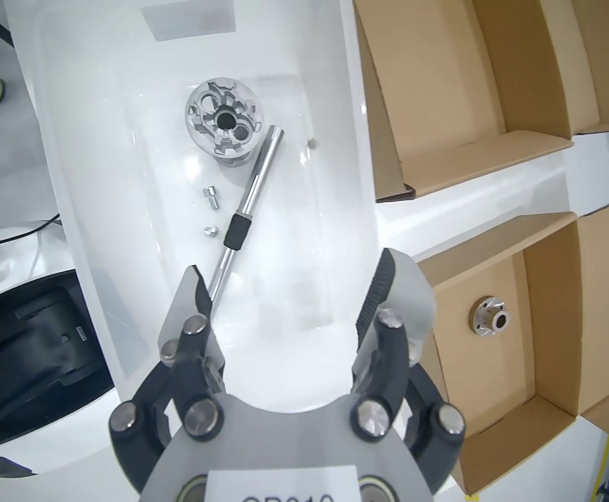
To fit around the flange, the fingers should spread 53 mm.
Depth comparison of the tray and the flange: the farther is the flange.
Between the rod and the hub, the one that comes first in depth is the hub.
